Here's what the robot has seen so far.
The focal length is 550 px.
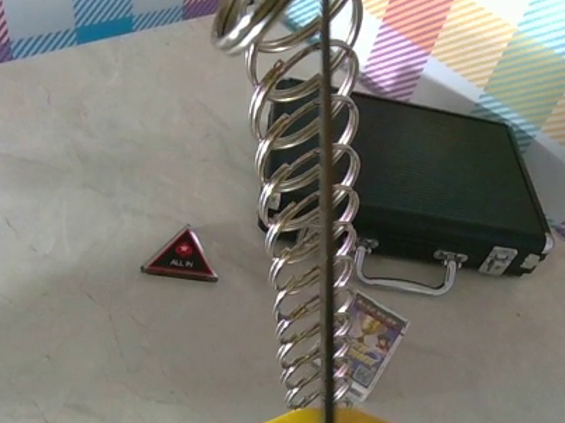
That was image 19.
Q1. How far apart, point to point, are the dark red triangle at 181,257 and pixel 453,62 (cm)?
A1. 43.3

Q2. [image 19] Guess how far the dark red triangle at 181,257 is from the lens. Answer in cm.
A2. 51.8

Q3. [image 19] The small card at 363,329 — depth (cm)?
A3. 48.4

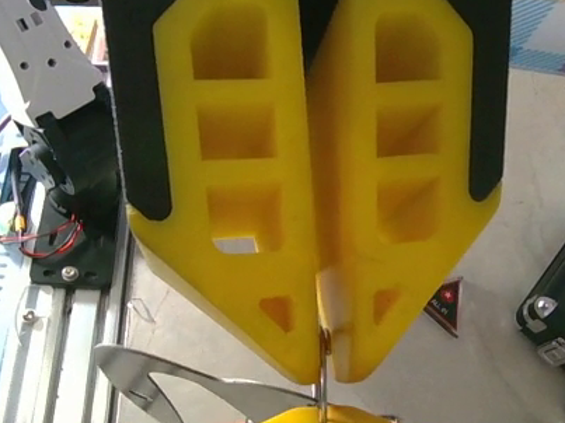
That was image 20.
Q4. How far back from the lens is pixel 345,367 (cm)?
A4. 9.0

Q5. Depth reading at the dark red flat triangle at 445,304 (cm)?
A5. 56.9

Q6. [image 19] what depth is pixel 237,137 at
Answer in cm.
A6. 65.7

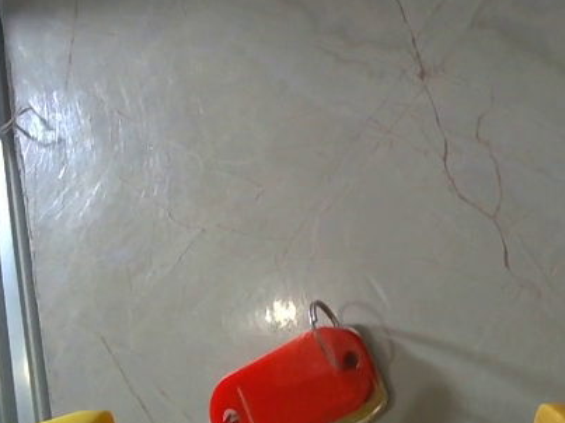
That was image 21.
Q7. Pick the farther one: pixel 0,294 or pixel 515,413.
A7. pixel 0,294

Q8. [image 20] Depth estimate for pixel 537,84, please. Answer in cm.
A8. 77.0

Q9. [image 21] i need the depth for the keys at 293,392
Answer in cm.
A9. 13.4

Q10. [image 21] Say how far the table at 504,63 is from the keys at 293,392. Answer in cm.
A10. 9.3

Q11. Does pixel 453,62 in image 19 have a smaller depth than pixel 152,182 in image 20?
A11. No.

